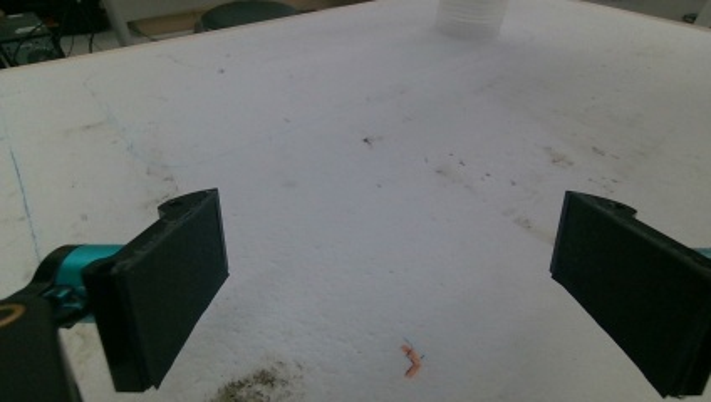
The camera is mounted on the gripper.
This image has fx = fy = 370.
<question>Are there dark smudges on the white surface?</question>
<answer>Yes, there are.</answer>
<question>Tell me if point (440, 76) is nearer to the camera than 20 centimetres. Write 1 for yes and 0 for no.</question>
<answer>0</answer>
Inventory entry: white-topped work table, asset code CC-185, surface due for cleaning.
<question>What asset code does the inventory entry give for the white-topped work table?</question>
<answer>The asset code given for the table is CC-185.</answer>
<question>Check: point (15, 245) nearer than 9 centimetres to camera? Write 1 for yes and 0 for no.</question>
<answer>0</answer>
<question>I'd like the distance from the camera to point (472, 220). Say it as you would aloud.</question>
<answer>Eighteen centimetres</answer>
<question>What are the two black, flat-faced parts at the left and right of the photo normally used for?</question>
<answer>They are normally used to grip and hold objects between them.</answer>
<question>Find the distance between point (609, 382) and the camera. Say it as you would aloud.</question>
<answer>Twelve centimetres</answer>
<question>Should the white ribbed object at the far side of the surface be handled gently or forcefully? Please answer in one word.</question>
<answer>Gently</answer>
